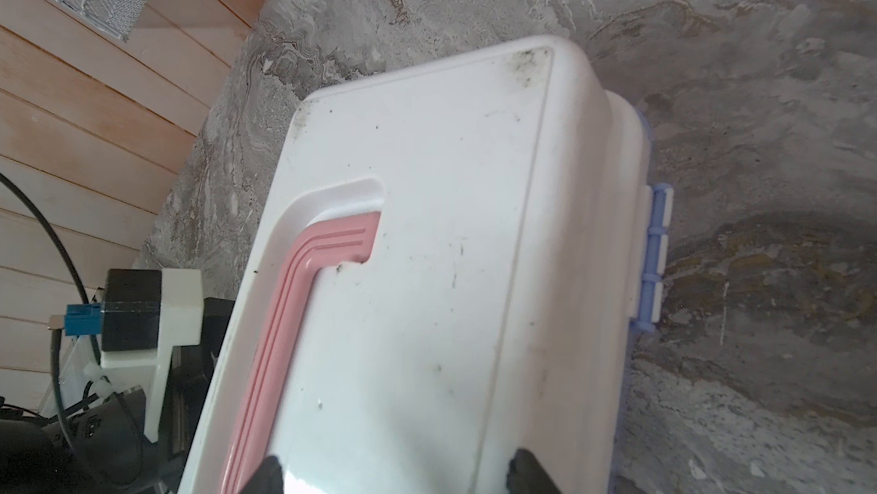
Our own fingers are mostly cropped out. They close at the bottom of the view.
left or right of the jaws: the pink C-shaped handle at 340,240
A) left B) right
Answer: A)
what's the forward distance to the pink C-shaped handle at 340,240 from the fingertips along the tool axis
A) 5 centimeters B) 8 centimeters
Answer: B)
